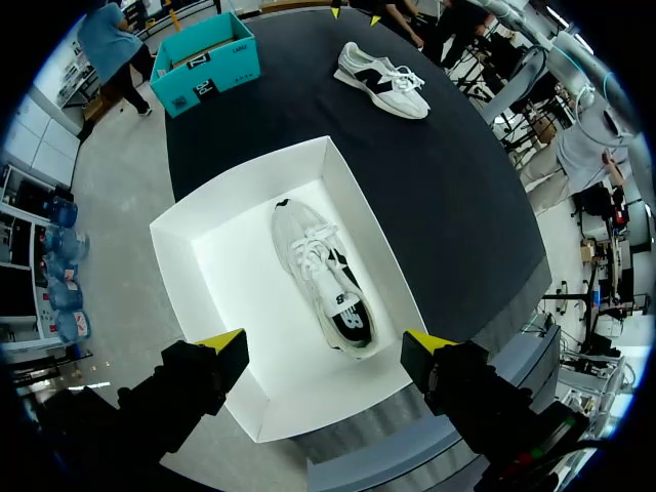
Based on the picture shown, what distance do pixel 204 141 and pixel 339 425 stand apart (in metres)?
0.73

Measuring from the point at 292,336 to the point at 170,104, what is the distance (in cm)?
66.1

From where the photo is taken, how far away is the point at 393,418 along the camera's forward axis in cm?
37.6

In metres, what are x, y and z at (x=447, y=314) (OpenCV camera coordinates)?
(0.271, 0.141, 0.416)

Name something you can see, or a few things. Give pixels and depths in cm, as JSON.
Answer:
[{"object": "boxed shoe", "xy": [323, 276], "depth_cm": 31.3}]

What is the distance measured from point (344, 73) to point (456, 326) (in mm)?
723

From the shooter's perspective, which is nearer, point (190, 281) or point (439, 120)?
point (190, 281)

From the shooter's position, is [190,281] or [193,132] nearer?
[190,281]

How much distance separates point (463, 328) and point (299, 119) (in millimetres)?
630

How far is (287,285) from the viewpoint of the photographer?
1.286 ft

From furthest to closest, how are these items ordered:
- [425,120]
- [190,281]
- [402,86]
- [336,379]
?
1. [425,120]
2. [402,86]
3. [336,379]
4. [190,281]

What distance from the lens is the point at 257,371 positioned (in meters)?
0.36

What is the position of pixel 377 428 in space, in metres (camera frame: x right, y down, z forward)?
(0.121, 0.418, 0.370)

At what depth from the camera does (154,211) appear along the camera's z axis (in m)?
1.12

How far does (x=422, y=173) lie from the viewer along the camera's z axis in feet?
1.48

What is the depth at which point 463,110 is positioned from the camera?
0.51 meters

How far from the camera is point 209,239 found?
1.270 ft

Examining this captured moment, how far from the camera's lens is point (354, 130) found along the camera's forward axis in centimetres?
45.0
